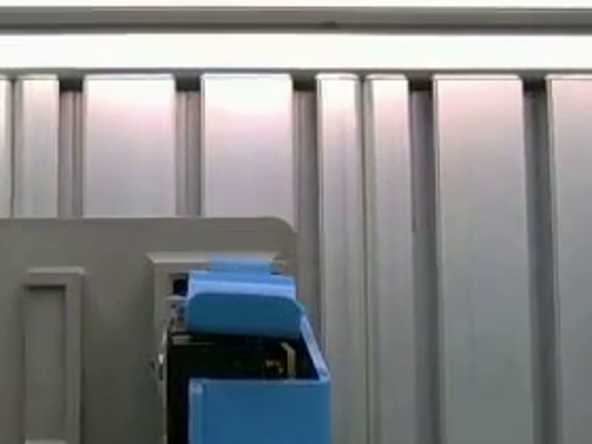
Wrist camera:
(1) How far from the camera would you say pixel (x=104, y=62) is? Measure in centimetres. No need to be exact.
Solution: 28 centimeters
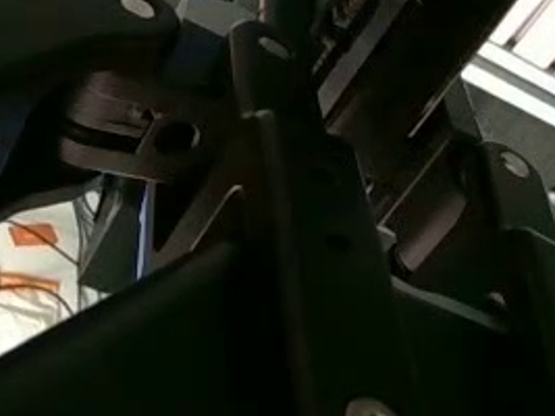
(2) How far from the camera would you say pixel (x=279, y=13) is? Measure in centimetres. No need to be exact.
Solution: 13 centimeters
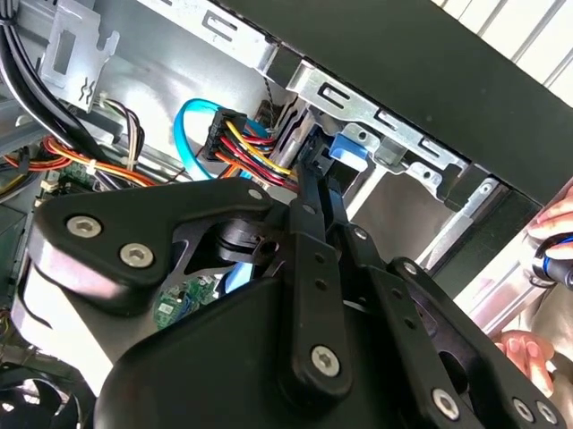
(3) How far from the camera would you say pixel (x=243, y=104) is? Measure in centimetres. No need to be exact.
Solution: 29 centimeters
